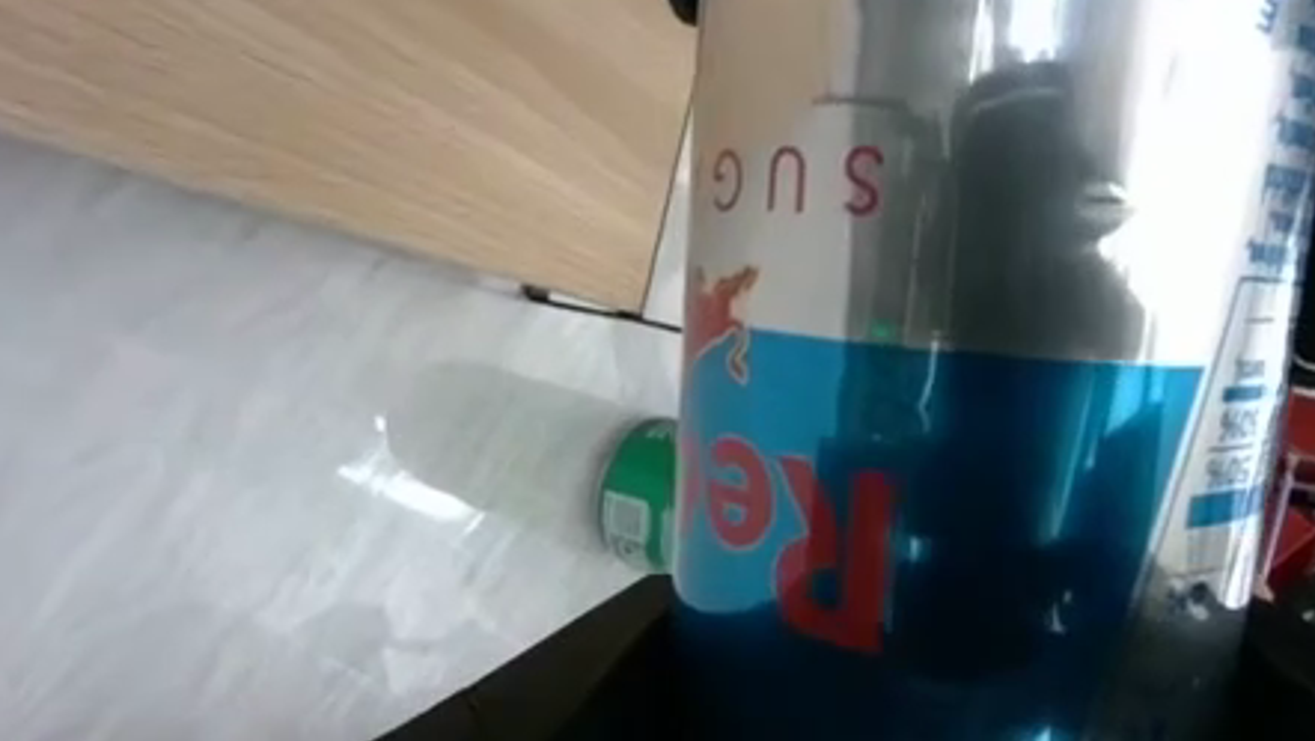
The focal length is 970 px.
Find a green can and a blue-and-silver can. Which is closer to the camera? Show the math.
Green can: pixel (641, 471), depth ≈ 38.7 cm
Blue-and-silver can: pixel (1016, 84), depth ≈ 6.6 cm
Comparison: 6.6 < 38.7
Answer: blue-and-silver can
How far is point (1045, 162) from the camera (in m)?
0.066
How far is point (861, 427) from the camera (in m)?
0.072
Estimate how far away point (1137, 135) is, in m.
0.066
